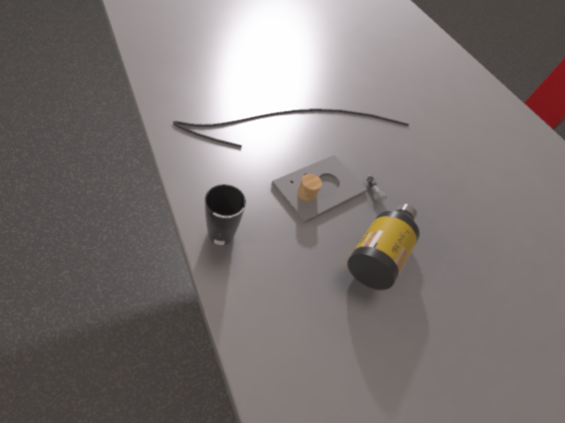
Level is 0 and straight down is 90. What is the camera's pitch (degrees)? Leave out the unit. 52
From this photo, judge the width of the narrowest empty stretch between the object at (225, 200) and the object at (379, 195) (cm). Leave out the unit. 23
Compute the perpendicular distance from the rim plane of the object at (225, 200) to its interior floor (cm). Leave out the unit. 7
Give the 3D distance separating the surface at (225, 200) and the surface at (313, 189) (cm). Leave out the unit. 14
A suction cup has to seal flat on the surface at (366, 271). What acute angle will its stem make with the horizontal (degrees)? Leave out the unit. 0
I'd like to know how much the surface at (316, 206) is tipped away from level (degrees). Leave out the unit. 1
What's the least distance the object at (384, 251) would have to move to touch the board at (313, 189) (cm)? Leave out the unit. 6
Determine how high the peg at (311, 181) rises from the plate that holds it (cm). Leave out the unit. 3
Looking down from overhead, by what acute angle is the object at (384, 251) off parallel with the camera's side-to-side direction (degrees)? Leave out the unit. 56
